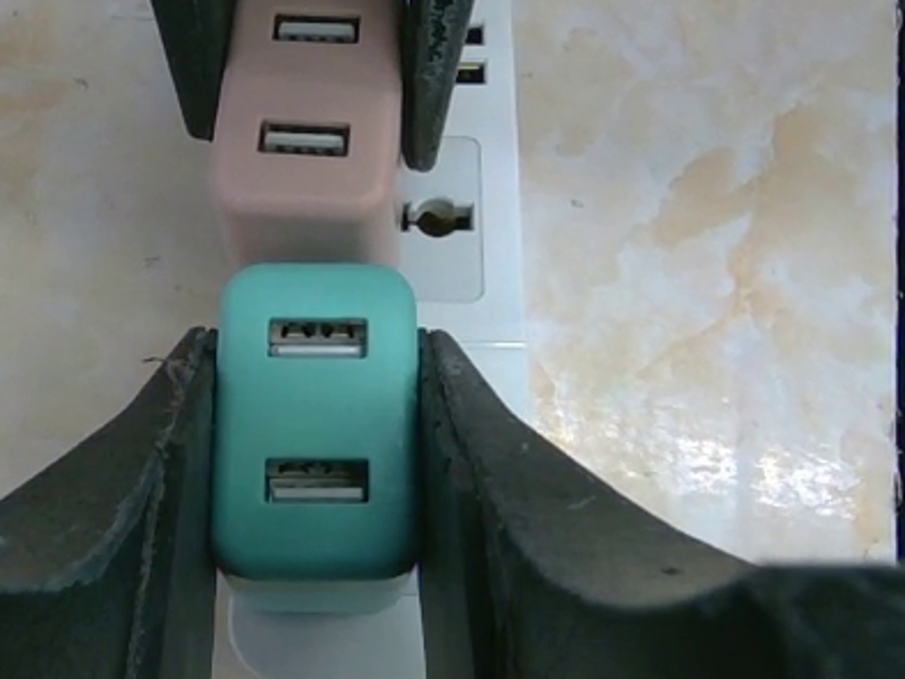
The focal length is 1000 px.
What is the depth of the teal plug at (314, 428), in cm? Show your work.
Physical span ≈ 3.8 cm
Endpoints: (313, 581), (317, 266)
Span in the image = √((317 - 313)² + (581 - 266)²) = 315 px
Depth = focal length × physical span / span in the image = 1000 × 3.8 / 315 = 12.1 cm
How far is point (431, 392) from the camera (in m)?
0.120
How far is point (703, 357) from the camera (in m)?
0.204
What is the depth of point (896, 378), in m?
0.202
